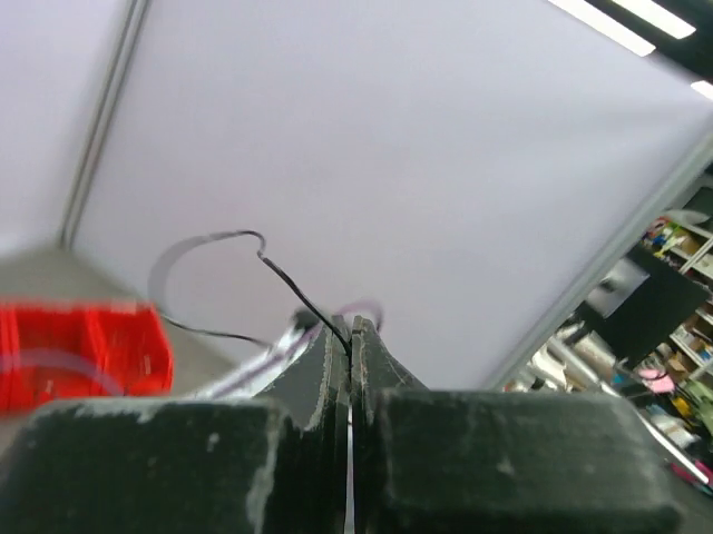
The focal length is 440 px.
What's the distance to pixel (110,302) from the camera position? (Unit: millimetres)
Somewhere near 951 mm.
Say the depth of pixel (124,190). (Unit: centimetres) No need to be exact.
I'd say 99 cm.
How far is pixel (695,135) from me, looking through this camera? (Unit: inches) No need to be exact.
It's about 28 in away.
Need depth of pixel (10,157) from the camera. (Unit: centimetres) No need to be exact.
Estimated at 82 cm.
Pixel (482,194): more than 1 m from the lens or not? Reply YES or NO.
NO
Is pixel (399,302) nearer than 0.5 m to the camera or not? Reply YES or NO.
NO
